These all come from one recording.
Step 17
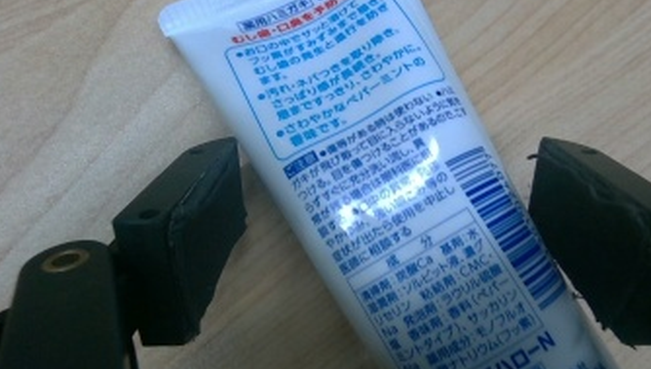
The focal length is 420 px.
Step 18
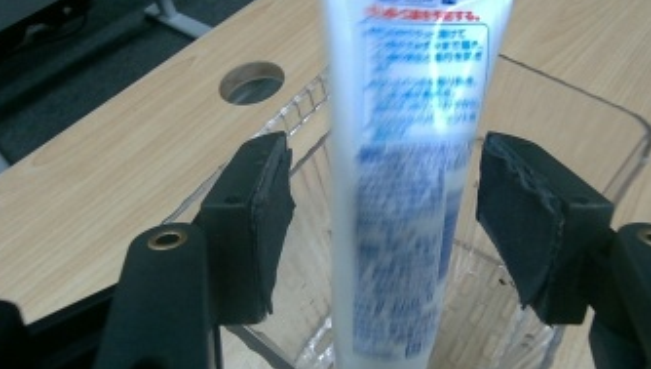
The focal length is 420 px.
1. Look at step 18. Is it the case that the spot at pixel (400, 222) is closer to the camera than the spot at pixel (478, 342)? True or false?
True.
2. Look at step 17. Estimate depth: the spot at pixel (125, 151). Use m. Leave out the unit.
0.107
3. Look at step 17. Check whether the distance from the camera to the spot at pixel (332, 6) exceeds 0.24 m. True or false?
False.
